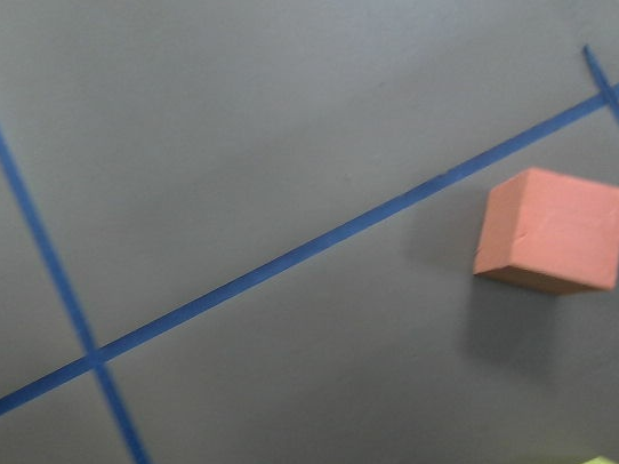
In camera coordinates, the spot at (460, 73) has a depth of 39.1 cm.
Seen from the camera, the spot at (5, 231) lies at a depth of 35.8 cm.
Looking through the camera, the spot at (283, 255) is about 36.5 cm away.
